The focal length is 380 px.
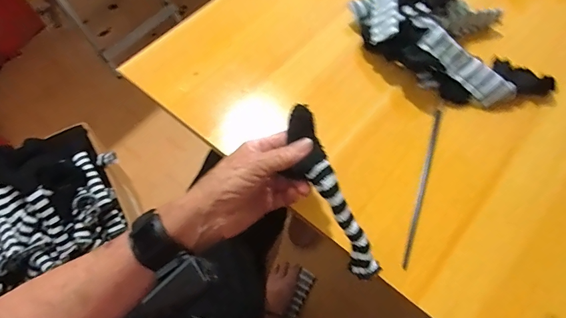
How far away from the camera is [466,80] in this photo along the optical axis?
472mm

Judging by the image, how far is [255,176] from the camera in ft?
1.107

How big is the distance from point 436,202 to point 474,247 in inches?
2.25

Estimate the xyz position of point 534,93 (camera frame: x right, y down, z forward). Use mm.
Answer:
(308, -81, 471)

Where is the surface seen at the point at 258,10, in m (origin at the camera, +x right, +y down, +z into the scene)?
(-0.035, -0.214, 0.552)

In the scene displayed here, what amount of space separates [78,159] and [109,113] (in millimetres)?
497

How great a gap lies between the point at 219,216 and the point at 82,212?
423 millimetres

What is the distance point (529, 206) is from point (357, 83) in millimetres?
240

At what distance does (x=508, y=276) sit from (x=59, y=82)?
125.6cm

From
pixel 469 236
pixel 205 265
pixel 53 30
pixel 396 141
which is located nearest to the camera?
pixel 205 265

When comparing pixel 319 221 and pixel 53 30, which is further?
pixel 53 30

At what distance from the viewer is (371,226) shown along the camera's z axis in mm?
401

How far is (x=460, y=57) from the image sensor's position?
0.470 m

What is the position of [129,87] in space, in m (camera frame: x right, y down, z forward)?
(-0.463, -0.215, 1.160)

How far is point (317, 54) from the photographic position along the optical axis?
52.3cm

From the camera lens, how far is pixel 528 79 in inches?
18.82

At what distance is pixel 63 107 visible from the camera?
114.7 cm

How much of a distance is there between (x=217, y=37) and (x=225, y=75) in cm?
6.4

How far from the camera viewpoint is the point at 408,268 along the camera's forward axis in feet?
1.242

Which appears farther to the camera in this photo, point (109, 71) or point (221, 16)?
point (109, 71)

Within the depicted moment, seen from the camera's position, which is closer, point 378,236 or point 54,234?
point 378,236

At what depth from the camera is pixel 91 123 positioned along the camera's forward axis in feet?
3.765

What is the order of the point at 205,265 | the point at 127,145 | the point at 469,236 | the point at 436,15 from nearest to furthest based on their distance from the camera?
the point at 205,265
the point at 469,236
the point at 436,15
the point at 127,145
